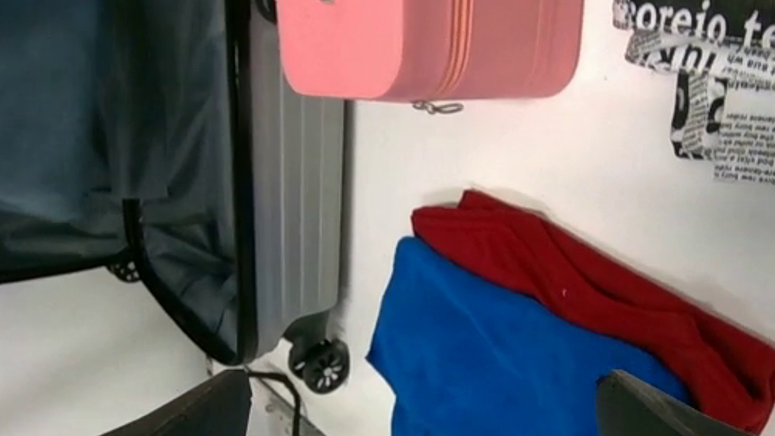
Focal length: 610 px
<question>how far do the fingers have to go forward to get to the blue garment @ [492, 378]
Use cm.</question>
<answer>Around 16.3 cm forward.</answer>
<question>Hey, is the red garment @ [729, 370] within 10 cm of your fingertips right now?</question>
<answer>no</answer>
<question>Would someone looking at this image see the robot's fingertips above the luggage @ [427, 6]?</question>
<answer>No.</answer>
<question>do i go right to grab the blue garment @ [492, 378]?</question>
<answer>yes</answer>
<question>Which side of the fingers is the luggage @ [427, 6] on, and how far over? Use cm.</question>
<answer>0.2 cm to the right.</answer>
